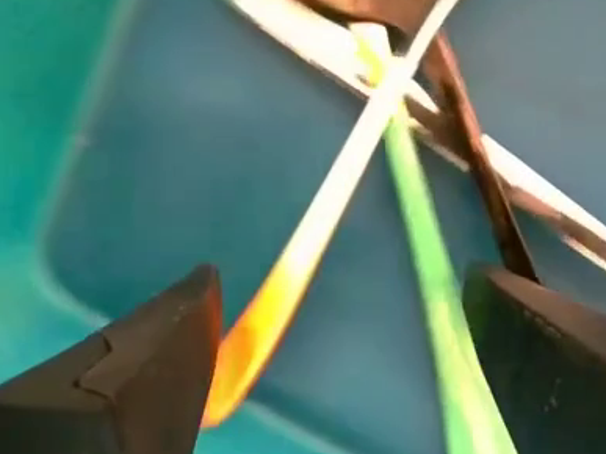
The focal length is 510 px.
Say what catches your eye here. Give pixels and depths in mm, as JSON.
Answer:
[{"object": "green plastic handle", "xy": [437, 295], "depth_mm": 117}, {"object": "silver metal handle", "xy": [561, 224], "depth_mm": 110}]

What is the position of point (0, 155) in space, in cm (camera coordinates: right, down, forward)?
(-6.6, -1.6, 11.0)

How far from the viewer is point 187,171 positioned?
0.411ft

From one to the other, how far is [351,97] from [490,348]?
6.2 centimetres

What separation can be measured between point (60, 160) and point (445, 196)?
0.10 metres

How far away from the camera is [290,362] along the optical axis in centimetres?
12.9

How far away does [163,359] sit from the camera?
0.240 ft

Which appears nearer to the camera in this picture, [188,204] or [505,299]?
[505,299]

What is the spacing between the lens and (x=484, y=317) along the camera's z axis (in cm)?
10.8

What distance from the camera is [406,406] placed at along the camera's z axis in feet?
0.41

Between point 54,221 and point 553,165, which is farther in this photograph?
point 54,221

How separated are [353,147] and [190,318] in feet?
0.17

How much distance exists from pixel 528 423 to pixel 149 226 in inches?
3.73

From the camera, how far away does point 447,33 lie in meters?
0.10

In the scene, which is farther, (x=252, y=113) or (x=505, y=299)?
(x=252, y=113)

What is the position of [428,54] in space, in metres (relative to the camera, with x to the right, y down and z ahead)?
(0.026, -0.037, 0.106)

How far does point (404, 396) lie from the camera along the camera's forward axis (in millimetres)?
125

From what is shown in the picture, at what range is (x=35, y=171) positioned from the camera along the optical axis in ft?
0.40
